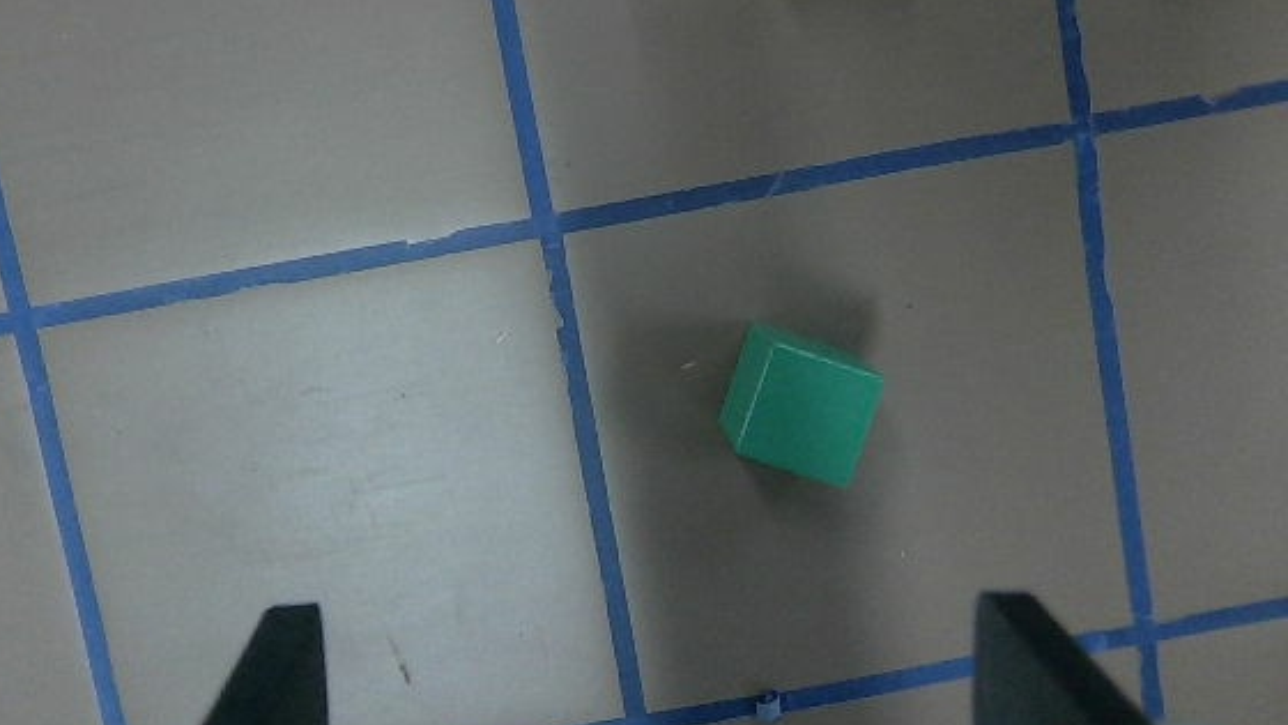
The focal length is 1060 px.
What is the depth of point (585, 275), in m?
0.478
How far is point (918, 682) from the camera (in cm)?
49.8
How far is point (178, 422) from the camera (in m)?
0.483
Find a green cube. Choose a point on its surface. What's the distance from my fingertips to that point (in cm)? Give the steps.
Where the fingertips would meet: pixel (640, 620), depth ≈ 16.0 cm
Green cube: pixel (799, 408), depth ≈ 43.3 cm
Forward = object depth - fingertip depth = 43.3 - 16.0 = 27.3 cm
Right of the fingertips ≈ 8.5 cm
Down from the fingertips ≈ 1.3 cm
Total distance = √(forward² + right² + down²) = √(27.3² + 8.5² + 1.3²) = 28.6 cm
